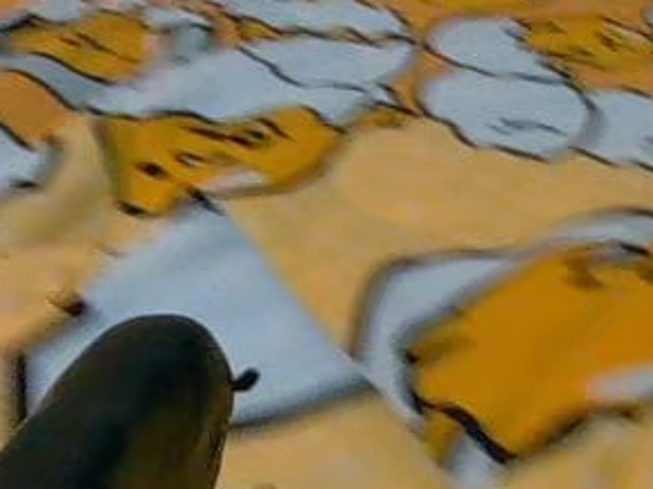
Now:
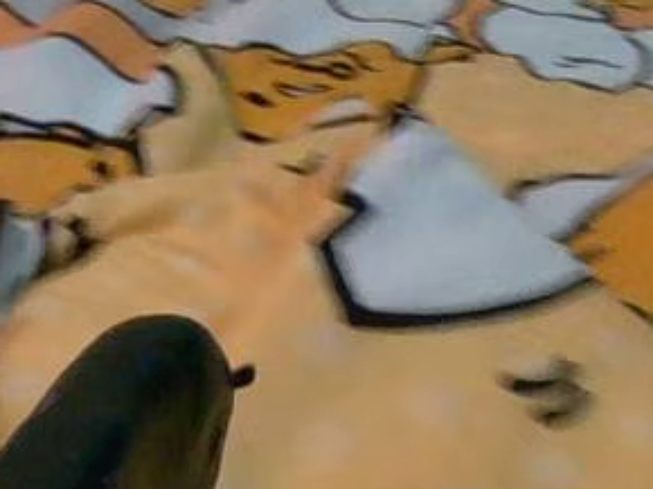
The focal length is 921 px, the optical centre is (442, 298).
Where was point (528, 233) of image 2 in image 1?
[297, 335]
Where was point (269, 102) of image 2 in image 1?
[163, 173]
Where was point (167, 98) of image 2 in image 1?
[34, 172]
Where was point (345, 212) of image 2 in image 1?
[58, 318]
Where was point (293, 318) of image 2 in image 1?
out of view
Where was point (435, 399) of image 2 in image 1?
out of view
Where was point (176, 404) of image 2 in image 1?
on the gripper
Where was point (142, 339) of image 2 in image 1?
on the gripper
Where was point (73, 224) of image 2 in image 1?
out of view
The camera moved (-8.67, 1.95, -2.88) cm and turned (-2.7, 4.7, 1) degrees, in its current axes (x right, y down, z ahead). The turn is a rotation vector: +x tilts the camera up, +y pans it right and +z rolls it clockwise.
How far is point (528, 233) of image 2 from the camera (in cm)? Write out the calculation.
Match in image 1: (297, 335)
Lens distortion: small
Corrected for the turn = (297, 335) rotated by (2.7, -4.7, -1) degrees = (219, 295)
Disparity in x = 219 - 528 = -309 px
Pixels from centre = 219 - 442 = -223 px
Depth = (focal length × move right - pixels from centre × move ahead) / disparity = (921 × (-8.67) - (-223) × (-2.88)) / (-309) = (-7985.07 - 642.24) / (-309) = -8627.31 / (-309) = 27.9 cm
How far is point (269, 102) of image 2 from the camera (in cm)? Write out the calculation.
Match in image 1: (163, 173)
Lens distortion: small
Corrected for the turn = (163, 173) rotated by (2.7, -4.7, -1) degrees = (73, 130)
Disparity in x = 73 - 269 = -196 px
Pixels from centre = 73 - 442 = -369 px
Depth = (focal length × move right - pixels from centre × move ahead) / disparity = (921 × (-8.67) - (-369) × (-2.88)) / (-196) = (-7985.07 - 1062.72) / (-196) = -9047.79 / (-196) = 46.2 cm
